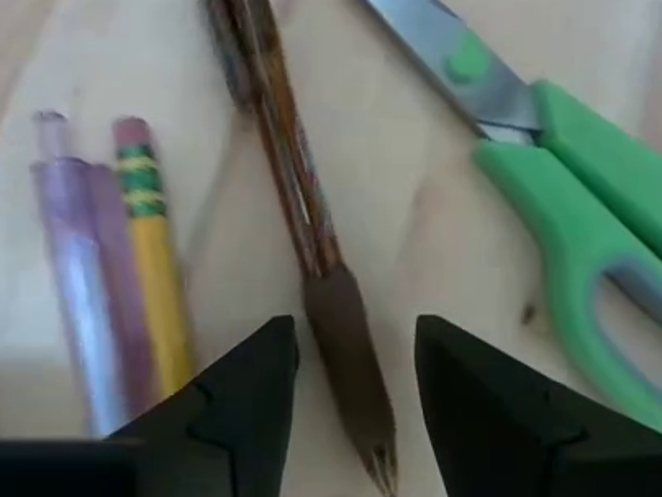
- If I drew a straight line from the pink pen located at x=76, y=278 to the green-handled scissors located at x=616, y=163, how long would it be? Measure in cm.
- 12 cm or so.
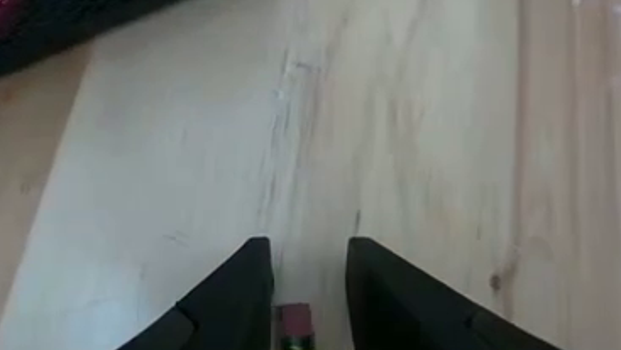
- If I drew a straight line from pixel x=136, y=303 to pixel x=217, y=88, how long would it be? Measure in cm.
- 5 cm or so.
